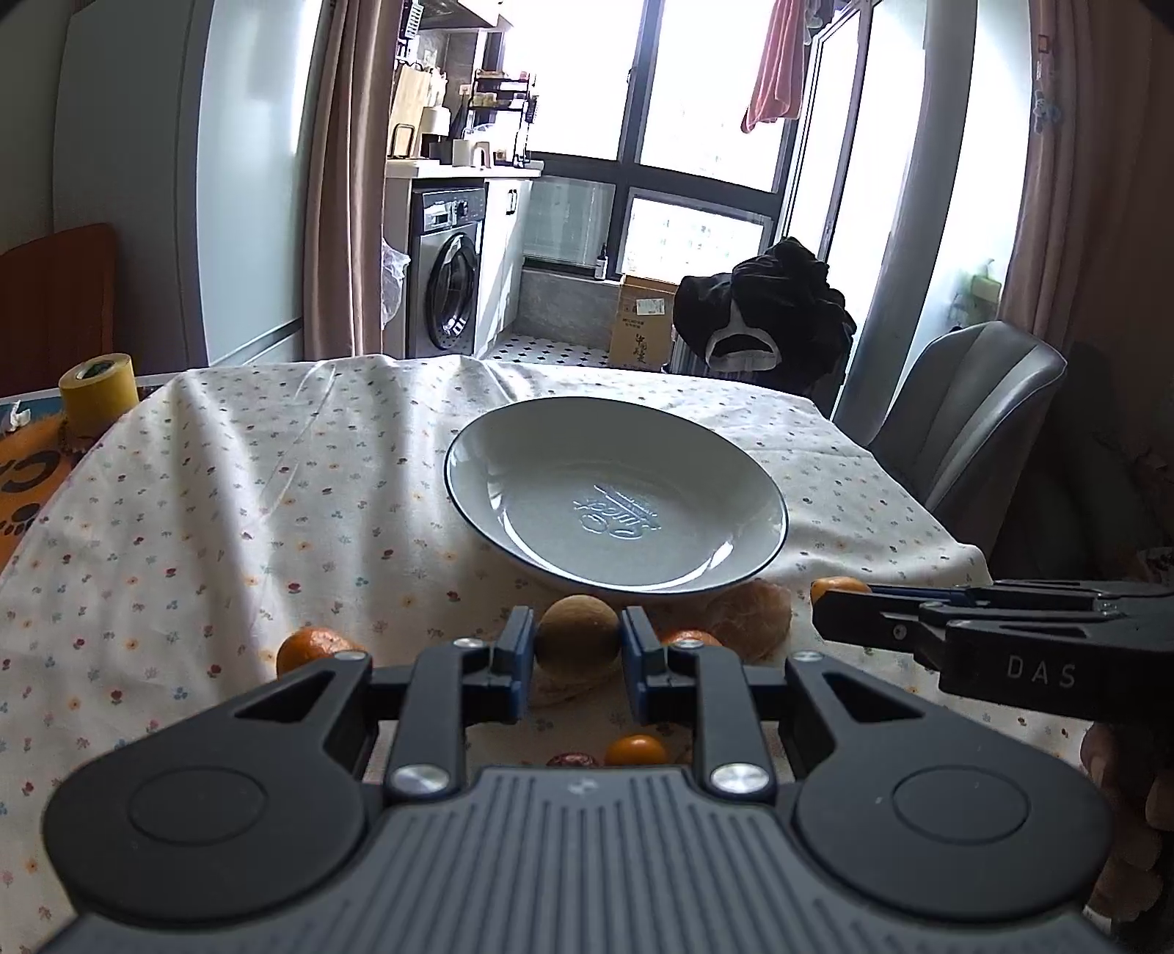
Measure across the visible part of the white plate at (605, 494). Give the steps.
Actual size ≈ 20.1 cm
Opposite edges: (445, 471), (786, 522)
Apparent size = sqrt((786 - 445)^2 + (522 - 471)^2) = 345 px
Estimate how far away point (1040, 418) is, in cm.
94.9
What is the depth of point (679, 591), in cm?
24.3
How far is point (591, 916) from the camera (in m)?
0.039
